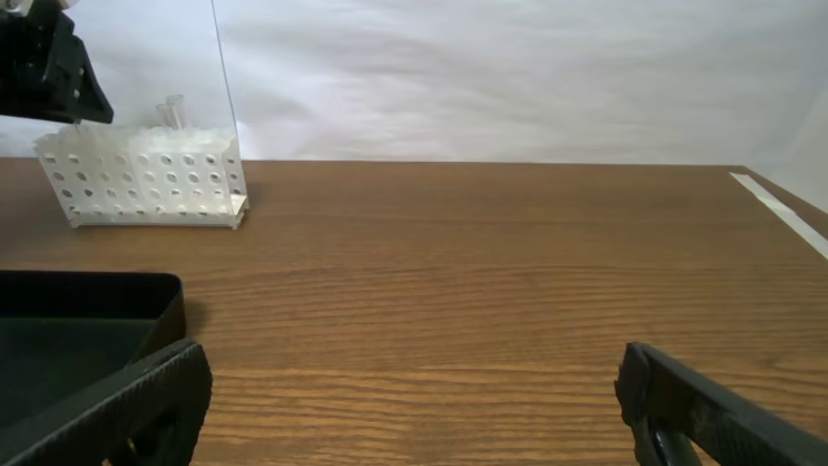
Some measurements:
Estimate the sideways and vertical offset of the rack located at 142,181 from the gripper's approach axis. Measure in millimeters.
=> Left by 272 mm, down by 75 mm.
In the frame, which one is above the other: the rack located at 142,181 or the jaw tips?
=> The rack located at 142,181.
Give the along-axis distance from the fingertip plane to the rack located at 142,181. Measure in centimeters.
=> 31.4 cm.
